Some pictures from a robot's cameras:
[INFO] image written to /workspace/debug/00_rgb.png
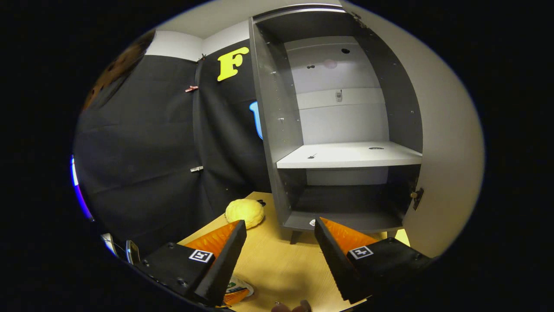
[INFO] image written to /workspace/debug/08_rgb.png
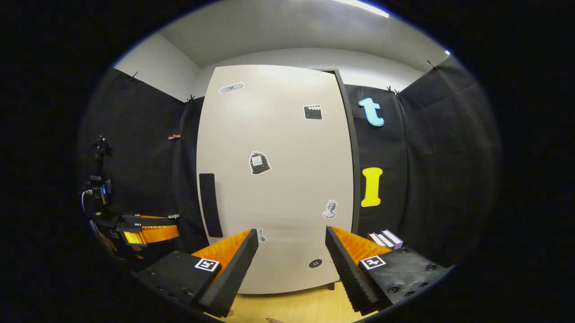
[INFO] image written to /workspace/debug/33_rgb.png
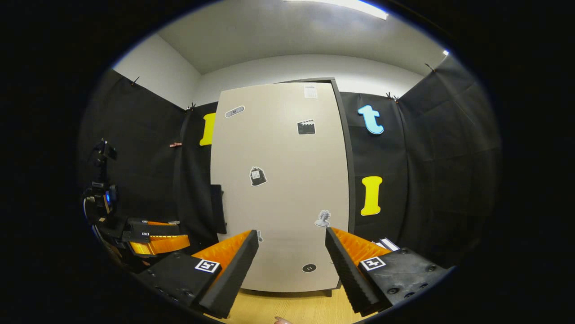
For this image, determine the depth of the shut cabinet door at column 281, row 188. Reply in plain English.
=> Approximately 34.4 centimeters.
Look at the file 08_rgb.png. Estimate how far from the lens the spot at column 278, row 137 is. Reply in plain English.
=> Depth: 32.3 centimeters.
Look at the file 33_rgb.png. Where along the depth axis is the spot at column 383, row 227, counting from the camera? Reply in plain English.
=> Around 78.2 centimeters.
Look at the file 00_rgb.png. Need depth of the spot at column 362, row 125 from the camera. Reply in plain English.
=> The camera is 43.3 centimeters from the spot at column 362, row 125.
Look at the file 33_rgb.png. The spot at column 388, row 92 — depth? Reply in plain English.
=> It's roughly 92.9 centimeters from the lens.
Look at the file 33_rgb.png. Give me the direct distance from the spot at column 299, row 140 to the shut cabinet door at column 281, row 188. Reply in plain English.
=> They're about 14.5 centimeters apart.
